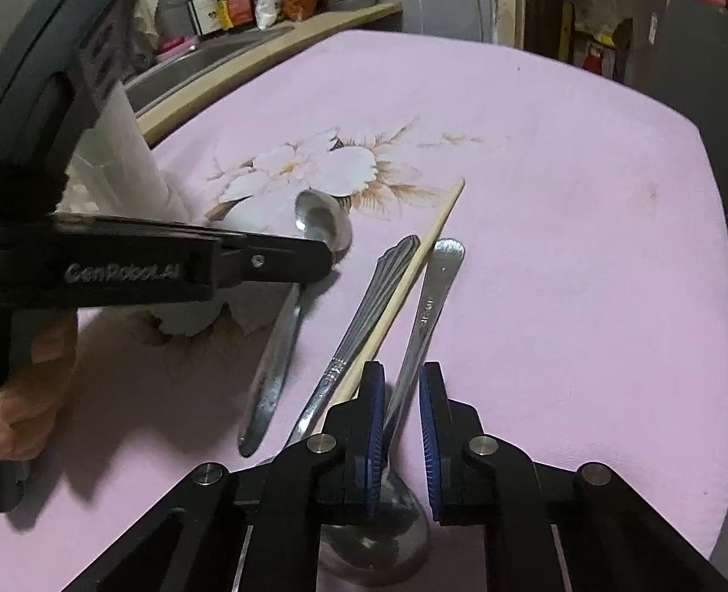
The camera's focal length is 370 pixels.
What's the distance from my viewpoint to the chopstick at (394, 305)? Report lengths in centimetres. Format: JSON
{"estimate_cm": 15.5}
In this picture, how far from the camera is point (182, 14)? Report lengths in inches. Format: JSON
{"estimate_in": 26.1}
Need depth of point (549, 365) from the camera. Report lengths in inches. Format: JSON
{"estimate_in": 5.0}
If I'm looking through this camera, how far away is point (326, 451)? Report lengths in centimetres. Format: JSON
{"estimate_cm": 7.8}
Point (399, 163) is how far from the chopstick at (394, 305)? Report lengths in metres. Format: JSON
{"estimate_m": 0.108}
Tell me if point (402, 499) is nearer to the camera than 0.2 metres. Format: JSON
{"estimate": true}
